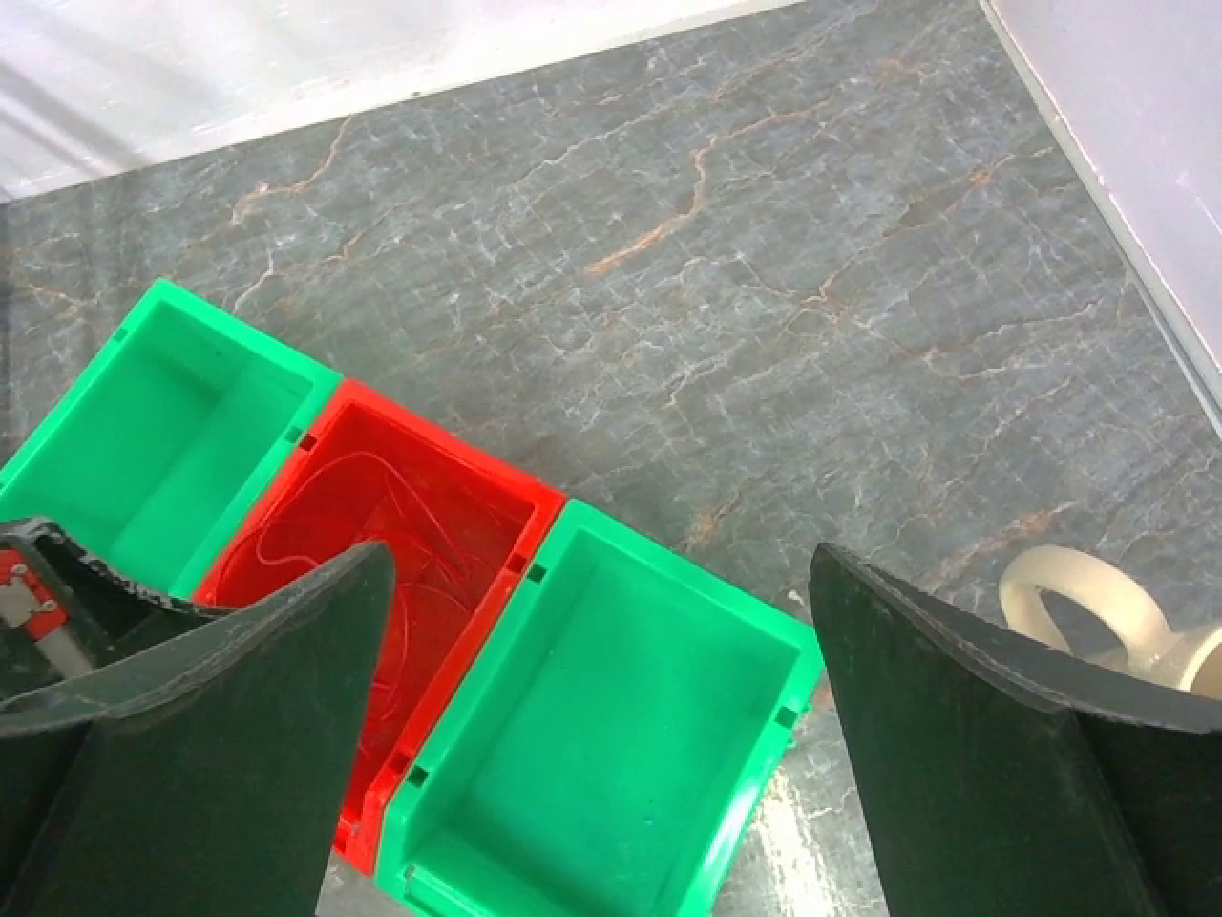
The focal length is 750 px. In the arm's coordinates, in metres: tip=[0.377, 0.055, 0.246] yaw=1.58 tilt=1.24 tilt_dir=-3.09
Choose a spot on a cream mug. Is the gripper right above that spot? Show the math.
Cream mug: at (1156, 654)
Going straight down, the gripper lands at: (655, 673)
Error right in the picture ≈ 0.164 m
Error up in the picture ≈ -0.009 m (as if seen from straight overhead; perspective puts the point's pixel above the landing spot)
Picture right, in the arm's axes = (cos(yaw), sin(yaw)) = (cos(1.58), sin(1.58)) = (-0.009, 1.000)
Picture up, in the arm's axes = (-sin(yaw), cos(yaw)) = (-1.000, -0.009)
Move = error right × picture right + error up × picture up = 0.164 × (-0.009, 1.000) + (-0.009) × (-1.000, -0.009) = (0.008, 0.164) m
Goal = tip + move = (0.377, 0.055) + (0.008, 0.164) = (0.385, 0.219) m
Length of the move = √(0.008² + 0.164²) = 0.164 m
Lined up (within 0.02 m)? 0.164 ≥ 0.02, so no
